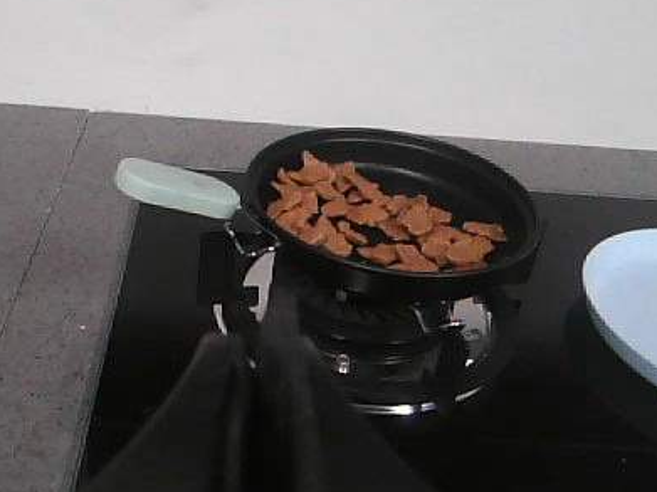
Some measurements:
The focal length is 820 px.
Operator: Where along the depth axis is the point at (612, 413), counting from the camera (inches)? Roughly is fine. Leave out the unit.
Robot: 19
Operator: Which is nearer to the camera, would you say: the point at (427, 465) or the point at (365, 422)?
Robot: point at (365, 422)
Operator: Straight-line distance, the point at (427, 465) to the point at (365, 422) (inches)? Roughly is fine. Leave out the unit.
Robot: 13
